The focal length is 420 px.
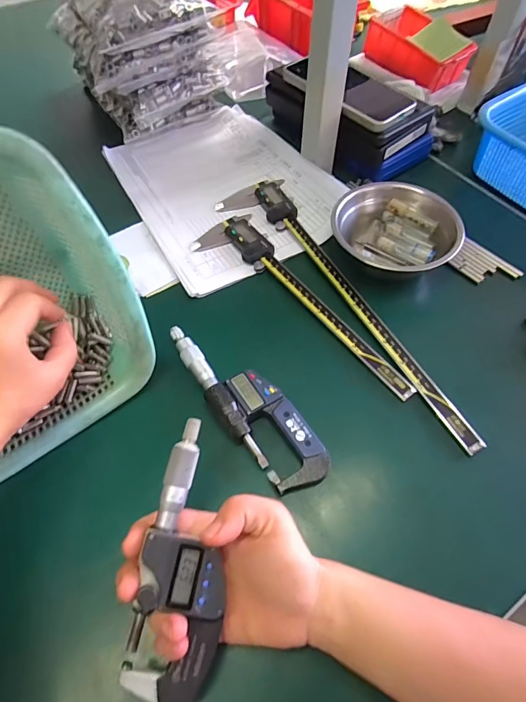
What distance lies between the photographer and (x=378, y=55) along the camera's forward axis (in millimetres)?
635

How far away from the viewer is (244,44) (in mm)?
675

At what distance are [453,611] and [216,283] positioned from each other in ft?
1.110

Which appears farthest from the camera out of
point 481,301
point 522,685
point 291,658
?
point 481,301

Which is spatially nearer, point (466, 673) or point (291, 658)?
point (466, 673)

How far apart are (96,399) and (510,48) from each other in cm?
65.0

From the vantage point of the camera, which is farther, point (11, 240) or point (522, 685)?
point (11, 240)

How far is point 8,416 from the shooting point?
0.281m

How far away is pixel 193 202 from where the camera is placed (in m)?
0.511

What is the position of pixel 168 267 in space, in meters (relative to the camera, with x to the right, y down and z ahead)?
(-0.102, -0.090, 0.456)

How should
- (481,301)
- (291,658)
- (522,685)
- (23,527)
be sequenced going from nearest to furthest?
(522,685) → (291,658) → (23,527) → (481,301)

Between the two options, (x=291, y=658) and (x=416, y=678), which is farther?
(x=291, y=658)

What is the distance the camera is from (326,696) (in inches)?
10.37

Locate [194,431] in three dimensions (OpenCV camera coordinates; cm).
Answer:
(-4.7, 5.5, 28.7)

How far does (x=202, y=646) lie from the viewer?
0.254 meters

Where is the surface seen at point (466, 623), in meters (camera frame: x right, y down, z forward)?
(0.119, 0.160, 0.248)

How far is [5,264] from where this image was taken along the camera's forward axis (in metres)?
0.337

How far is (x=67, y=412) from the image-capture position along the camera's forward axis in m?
0.362

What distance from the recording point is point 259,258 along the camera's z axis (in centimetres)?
45.6

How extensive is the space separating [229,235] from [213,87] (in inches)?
9.70

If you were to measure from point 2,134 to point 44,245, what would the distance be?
4.39 inches

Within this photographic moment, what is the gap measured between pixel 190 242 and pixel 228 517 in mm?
318
